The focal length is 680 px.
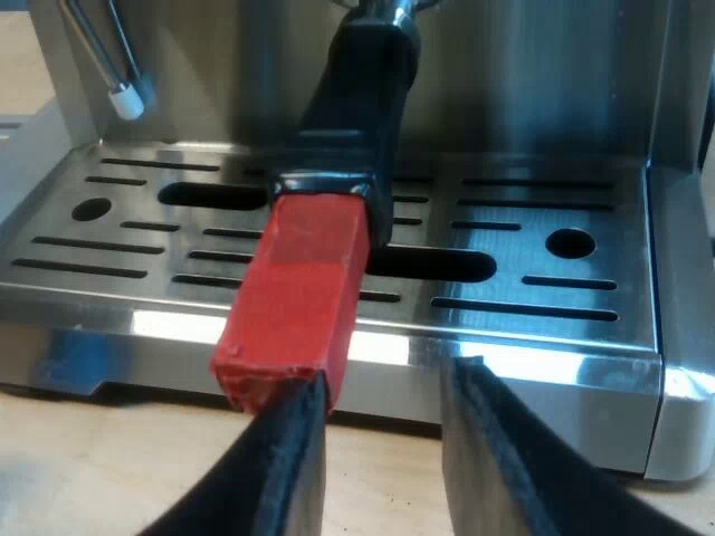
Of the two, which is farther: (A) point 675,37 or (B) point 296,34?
(B) point 296,34

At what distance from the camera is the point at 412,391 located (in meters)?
0.253

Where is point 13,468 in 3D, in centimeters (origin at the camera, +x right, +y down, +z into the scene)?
(-15.2, 8.1, 29.6)

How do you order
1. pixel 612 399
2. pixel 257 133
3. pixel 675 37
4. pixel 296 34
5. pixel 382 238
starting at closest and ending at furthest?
pixel 382 238, pixel 612 399, pixel 675 37, pixel 296 34, pixel 257 133

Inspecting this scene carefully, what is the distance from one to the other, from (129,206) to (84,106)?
67mm

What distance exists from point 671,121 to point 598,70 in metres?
0.040

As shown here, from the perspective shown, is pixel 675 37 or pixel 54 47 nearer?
pixel 675 37

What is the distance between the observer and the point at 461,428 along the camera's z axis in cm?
12.2

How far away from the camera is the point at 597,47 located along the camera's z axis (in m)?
0.284

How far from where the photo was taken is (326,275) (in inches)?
5.43

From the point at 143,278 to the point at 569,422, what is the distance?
0.599 ft

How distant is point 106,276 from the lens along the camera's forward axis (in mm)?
298

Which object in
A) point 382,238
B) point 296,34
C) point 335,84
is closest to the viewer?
point 382,238

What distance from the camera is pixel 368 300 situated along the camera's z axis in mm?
267

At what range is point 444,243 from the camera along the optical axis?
288mm

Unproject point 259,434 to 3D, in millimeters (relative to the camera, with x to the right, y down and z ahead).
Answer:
(-17, 24, 107)

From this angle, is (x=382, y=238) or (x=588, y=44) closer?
(x=382, y=238)

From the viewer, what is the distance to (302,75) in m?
0.316

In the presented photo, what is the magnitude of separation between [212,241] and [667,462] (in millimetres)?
204

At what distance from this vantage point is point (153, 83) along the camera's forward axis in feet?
1.115

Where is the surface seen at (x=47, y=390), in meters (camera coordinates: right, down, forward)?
(-0.151, 0.052, 0.326)

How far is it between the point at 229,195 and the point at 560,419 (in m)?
0.193

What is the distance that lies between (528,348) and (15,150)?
32.5 cm
